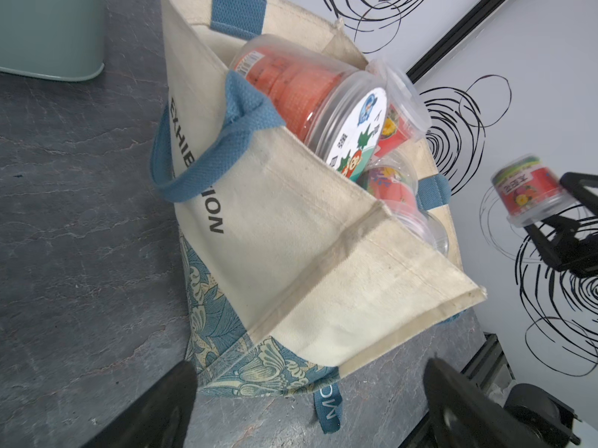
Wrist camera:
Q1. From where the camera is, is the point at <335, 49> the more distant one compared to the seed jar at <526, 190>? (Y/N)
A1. N.

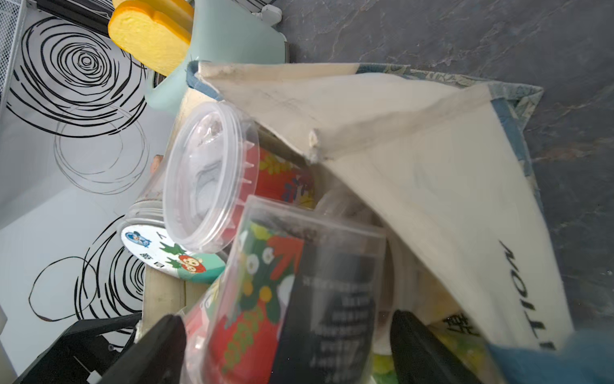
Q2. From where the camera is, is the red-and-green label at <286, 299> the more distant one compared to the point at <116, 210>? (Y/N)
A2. N.

